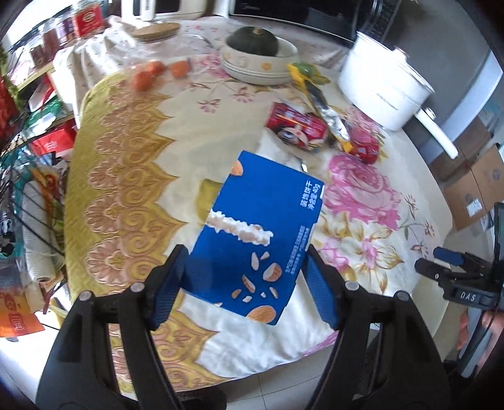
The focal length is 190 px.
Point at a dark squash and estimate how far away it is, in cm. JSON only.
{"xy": [253, 42], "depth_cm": 26.5}
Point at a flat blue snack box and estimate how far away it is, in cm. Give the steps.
Pixel: (261, 233)
Opposite edges: (207, 218), (304, 256)
Size in the image = √((304 - 207)² + (256 - 218)²) = 104 px
Physical size ≈ 5.7 cm
Depth = focal length × physical size / size in the image = 190 × 5.7 / 104 = 10.4 cm
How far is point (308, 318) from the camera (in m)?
0.17
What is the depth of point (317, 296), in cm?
8.3
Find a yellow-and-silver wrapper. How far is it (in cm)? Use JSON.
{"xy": [328, 110], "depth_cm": 24.8}
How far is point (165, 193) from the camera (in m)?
0.21
